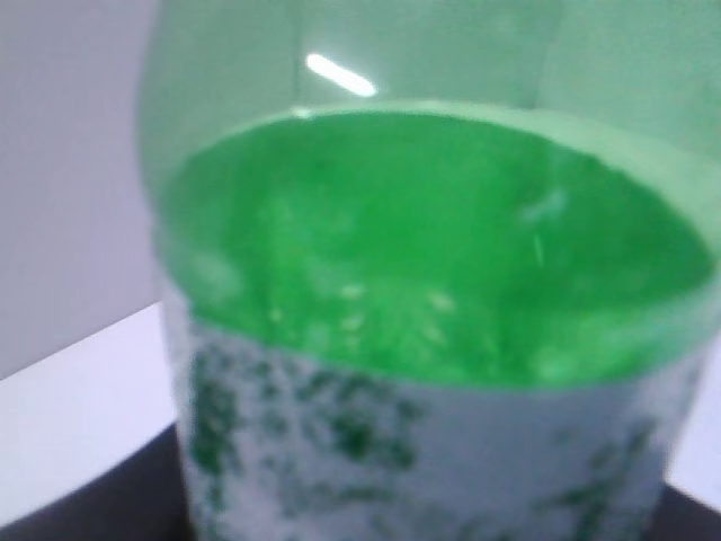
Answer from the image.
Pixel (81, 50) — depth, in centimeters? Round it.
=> Depth: 25 centimeters.
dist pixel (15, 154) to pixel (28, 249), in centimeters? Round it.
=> They're about 5 centimeters apart.
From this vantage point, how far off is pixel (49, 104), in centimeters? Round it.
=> I'd say 25 centimeters.
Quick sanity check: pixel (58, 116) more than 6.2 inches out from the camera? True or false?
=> True.
